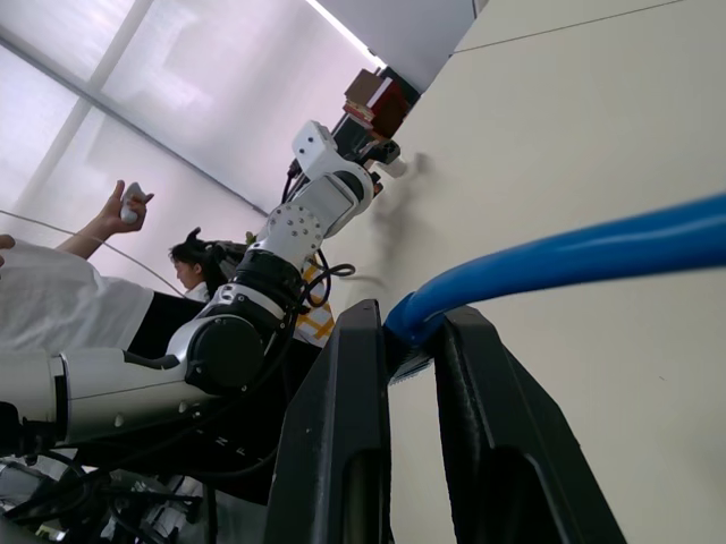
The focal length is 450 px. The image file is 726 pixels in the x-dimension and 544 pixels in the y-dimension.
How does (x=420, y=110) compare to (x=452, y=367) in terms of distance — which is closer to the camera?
(x=452, y=367)

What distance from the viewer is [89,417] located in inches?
11.96

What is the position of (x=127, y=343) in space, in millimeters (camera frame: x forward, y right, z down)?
(852, -443, 141)

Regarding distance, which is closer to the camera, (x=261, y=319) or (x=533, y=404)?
(x=533, y=404)

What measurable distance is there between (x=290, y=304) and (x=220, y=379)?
9.7 centimetres

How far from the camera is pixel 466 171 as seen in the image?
445 millimetres

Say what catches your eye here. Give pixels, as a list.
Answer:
- person (68,307)
- blue cable (567,258)

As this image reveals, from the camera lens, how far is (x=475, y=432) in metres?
0.062

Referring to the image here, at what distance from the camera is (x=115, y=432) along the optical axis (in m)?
0.322

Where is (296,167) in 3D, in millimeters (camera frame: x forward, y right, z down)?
(526, -72, -122)

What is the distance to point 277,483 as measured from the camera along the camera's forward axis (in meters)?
0.058

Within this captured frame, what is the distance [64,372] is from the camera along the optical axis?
0.302 m

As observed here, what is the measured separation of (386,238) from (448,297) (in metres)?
0.454

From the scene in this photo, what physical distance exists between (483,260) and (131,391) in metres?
0.325

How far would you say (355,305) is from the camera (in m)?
0.088

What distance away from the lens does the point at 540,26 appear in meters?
0.469
